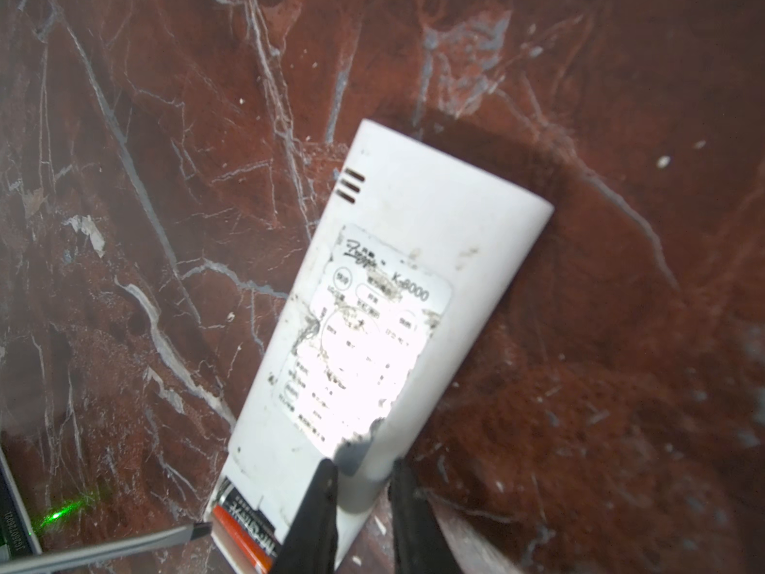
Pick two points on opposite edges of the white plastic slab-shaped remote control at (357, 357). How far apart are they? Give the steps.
Actual span ≈ 5.2 cm
Endpoints: (278, 322), (441, 394)
Apparent span = √((441 - 278)² + (394 - 322)²) = 178 px
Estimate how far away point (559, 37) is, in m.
0.082
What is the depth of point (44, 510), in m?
0.247
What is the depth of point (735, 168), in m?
0.068
